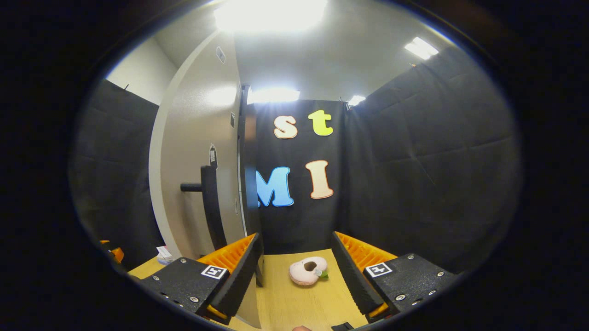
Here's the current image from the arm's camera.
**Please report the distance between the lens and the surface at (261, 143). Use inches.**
42.3 in

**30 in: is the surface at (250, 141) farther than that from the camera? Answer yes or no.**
No

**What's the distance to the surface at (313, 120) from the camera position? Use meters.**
1.185 m

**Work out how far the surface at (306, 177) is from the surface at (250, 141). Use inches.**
23.5 in

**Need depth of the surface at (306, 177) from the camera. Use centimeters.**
103.7 cm

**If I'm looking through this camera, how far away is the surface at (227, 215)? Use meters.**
0.284 m

